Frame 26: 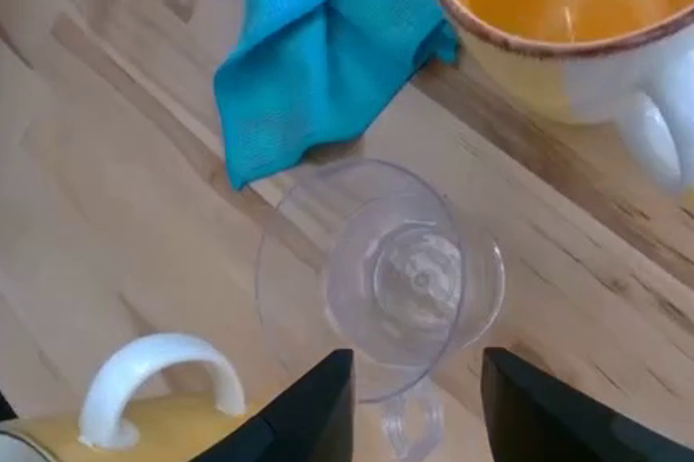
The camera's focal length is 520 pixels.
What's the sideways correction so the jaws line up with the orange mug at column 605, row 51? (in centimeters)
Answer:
right 3.9
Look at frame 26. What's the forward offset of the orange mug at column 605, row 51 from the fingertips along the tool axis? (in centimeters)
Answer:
2.7
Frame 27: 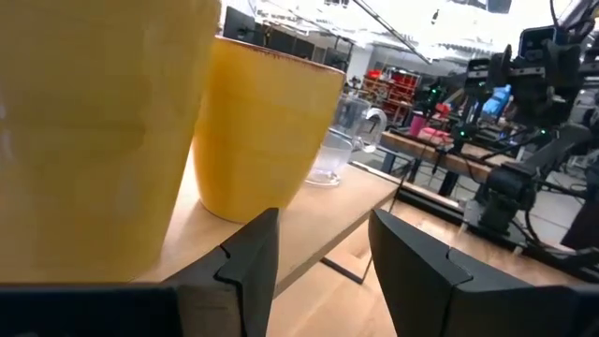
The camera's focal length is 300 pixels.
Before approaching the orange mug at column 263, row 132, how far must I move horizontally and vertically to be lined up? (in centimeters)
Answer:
left 3.1 and up 1.9
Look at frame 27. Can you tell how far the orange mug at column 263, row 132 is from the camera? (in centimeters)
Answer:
16.4
